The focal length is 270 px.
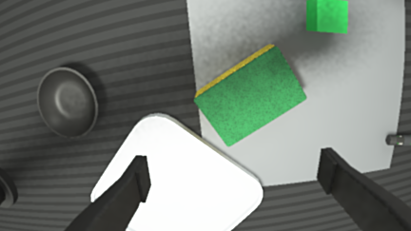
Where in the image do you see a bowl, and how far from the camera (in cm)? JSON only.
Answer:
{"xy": [66, 103], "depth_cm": 34.5}

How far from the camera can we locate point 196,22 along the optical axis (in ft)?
1.004

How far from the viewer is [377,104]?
12.88 inches

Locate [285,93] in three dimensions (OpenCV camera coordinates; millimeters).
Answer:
(91, -25, 291)

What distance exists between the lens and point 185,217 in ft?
1.311

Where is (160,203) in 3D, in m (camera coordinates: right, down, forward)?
(-0.071, 0.137, 0.393)

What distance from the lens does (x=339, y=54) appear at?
1.011 ft

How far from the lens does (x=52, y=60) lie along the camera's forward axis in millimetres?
329

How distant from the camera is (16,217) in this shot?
1.447 ft

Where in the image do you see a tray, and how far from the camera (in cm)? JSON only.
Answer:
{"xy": [184, 187], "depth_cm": 38.0}

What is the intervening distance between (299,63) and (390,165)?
24.5cm

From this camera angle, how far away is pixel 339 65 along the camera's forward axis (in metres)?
0.313

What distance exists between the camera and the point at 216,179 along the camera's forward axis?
0.373 metres

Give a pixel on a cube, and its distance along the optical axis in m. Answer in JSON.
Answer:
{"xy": [326, 15], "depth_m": 0.258}

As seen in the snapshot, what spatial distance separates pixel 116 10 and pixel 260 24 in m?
0.180

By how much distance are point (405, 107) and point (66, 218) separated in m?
0.612

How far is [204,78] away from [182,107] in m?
0.049

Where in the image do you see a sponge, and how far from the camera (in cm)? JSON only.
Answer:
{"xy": [250, 95], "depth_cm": 29.4}
